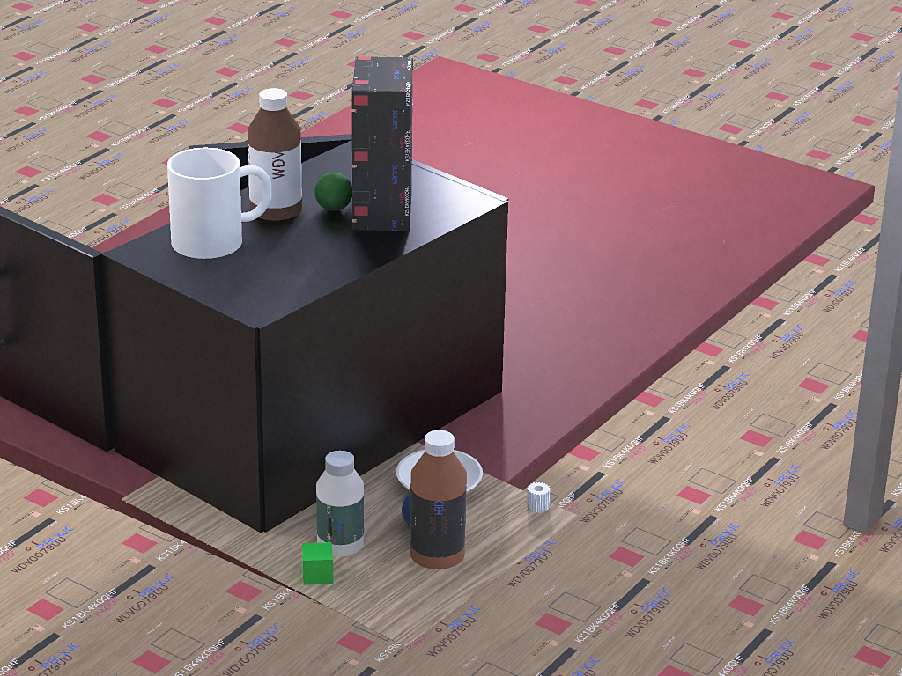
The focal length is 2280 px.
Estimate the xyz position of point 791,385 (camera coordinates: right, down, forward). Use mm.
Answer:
(636, 88, 4265)

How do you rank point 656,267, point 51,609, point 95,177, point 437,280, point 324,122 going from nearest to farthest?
point 437,280 → point 656,267 → point 324,122 → point 51,609 → point 95,177

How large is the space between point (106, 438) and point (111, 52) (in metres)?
3.12

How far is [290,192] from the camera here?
98.89 inches

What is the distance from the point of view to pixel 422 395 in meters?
2.58

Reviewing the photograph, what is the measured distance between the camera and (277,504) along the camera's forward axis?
2.44 metres

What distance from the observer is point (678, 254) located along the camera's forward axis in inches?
118.29

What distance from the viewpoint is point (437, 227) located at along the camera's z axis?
251.5 centimetres

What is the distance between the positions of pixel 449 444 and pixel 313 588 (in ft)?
0.68

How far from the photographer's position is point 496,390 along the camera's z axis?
2.69 metres

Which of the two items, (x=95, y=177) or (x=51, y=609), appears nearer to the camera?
(x=51, y=609)

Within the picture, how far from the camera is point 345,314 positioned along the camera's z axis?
241.8cm

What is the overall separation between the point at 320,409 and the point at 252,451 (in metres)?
0.09

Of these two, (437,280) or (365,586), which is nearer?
(365,586)

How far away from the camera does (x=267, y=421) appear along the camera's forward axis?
7.807ft

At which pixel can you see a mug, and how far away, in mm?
(210,202), 2411 mm

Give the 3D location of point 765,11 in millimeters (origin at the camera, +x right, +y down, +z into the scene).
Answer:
(806, -835, 5842)

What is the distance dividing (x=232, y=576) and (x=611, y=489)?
2.261 ft
